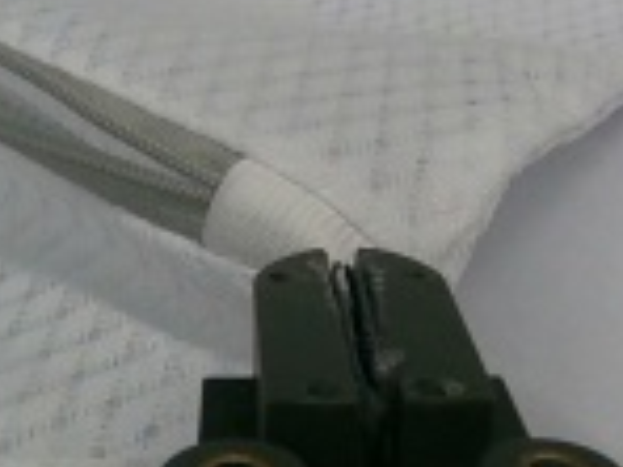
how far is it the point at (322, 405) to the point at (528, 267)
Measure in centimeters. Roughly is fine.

10 centimeters

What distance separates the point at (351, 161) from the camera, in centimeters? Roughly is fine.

14 centimeters

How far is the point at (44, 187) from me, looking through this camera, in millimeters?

156 millimeters

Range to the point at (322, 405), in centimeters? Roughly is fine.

8 centimeters

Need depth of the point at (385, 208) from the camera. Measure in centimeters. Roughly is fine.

13 centimeters

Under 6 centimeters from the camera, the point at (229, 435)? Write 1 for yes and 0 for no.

0

